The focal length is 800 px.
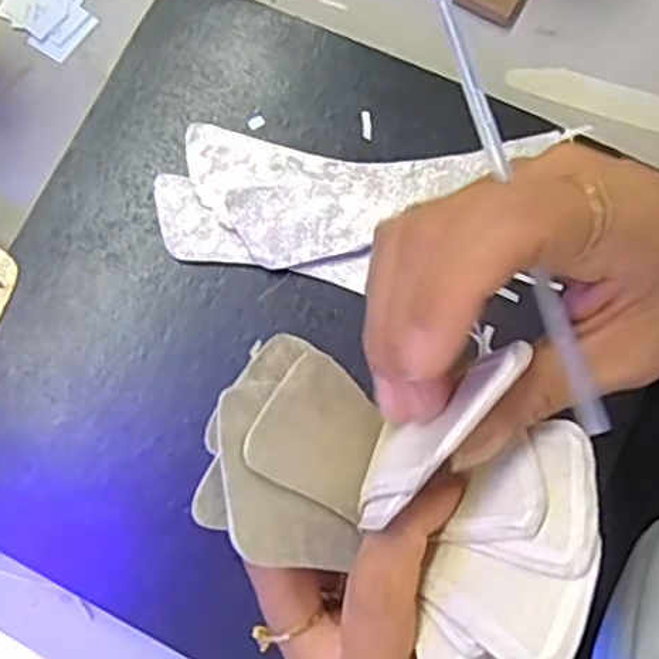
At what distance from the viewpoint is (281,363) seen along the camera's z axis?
0.773 ft

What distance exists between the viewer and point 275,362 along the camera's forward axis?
0.770 feet

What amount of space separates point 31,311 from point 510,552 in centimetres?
26.4

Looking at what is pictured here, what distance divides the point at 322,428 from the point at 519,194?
0.297ft

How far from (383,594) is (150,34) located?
0.312 metres

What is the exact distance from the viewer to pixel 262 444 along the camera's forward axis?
0.700 ft

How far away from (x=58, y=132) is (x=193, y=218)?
101 millimetres

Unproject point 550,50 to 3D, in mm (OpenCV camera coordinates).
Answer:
(119, -151, 438)

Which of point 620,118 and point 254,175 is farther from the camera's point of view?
point 620,118

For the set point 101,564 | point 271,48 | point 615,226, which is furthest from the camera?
point 271,48

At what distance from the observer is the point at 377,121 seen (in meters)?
0.404

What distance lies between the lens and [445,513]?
0.224 meters

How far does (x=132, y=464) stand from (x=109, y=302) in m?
0.079

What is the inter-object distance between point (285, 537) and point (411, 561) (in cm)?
3.4

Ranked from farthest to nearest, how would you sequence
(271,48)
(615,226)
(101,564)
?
(271,48) > (101,564) > (615,226)

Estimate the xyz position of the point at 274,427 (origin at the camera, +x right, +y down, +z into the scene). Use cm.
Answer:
(-1.5, 2.6, 21.7)

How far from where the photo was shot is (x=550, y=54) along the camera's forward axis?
437 millimetres

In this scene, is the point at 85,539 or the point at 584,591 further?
the point at 85,539

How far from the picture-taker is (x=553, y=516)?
0.680ft

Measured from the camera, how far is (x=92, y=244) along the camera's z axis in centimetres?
38.9

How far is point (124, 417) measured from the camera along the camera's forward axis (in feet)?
1.240

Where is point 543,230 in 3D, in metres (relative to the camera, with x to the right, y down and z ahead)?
(0.046, -0.021, 0.175)

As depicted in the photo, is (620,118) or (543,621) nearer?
(543,621)
